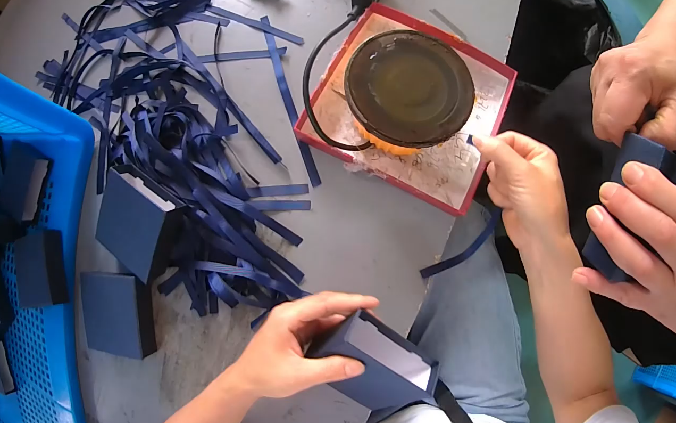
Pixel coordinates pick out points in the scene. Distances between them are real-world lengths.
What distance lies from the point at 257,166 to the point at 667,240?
353 mm

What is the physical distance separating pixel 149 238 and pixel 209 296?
0.089 metres

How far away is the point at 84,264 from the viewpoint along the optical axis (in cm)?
33.1

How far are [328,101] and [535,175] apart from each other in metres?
0.223

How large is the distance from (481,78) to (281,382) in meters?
0.386

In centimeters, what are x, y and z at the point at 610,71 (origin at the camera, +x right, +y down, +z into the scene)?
(17.4, -9.6, 14.5)

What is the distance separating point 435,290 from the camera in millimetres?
425

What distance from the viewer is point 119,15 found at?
1.209 ft

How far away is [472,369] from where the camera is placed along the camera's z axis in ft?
1.256

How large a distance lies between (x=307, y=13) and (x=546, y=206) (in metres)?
0.350

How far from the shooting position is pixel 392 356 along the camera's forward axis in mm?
249

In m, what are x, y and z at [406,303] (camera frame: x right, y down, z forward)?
(0.071, 0.095, 0.329)

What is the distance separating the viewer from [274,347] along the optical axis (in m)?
0.246

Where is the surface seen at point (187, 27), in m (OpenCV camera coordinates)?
(-0.209, -0.251, 0.366)

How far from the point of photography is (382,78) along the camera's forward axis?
0.269 m

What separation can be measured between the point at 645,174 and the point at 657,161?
0.045 feet

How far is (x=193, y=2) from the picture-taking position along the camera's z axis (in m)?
0.365

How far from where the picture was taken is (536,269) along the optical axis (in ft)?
0.818
